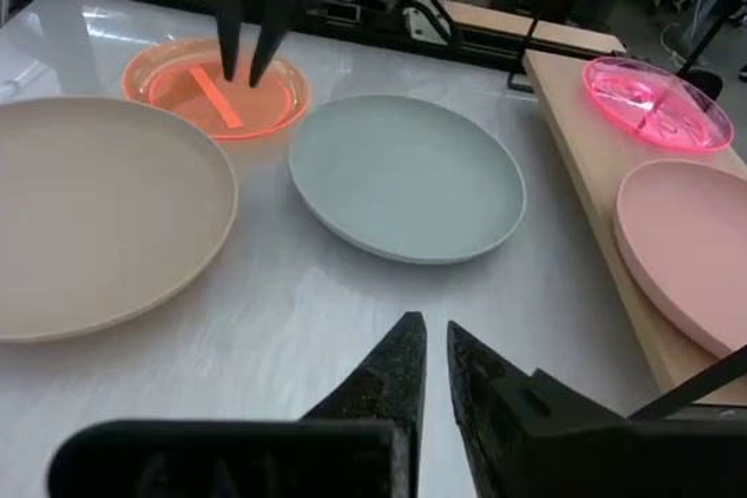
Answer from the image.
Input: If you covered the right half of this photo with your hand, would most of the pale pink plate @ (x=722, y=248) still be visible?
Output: no
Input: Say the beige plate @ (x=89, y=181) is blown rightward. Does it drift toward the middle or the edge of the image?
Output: the middle
